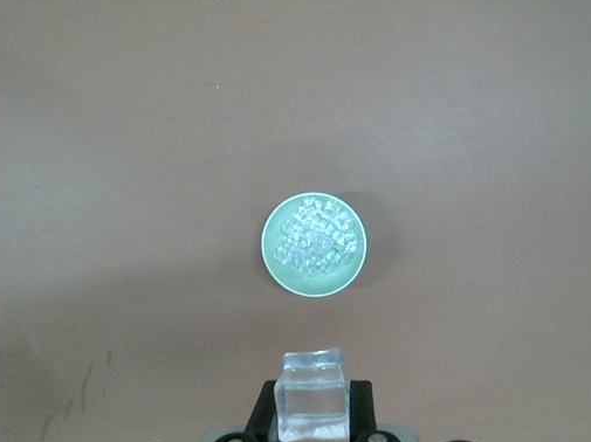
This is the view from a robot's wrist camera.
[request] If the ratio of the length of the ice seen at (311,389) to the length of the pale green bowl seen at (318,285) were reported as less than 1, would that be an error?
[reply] No.
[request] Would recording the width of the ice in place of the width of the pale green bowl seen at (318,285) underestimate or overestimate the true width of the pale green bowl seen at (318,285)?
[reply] Underestimate.
